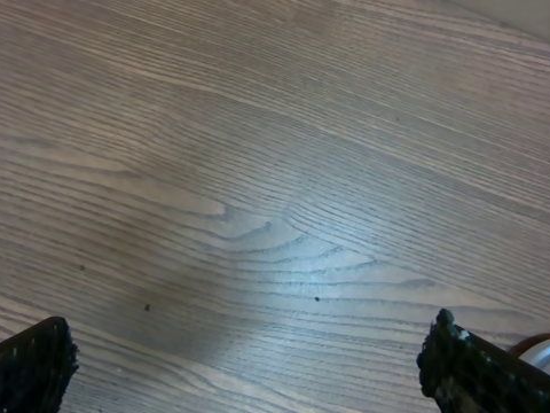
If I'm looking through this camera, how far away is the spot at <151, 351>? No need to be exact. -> 279 millimeters.
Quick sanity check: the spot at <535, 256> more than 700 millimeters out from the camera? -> No.
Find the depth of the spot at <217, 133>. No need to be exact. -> 311 millimeters.
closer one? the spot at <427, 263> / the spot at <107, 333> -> The spot at <107, 333>.
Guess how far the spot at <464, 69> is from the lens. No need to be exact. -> 357 millimeters.
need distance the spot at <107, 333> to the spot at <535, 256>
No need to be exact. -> 369 millimeters.
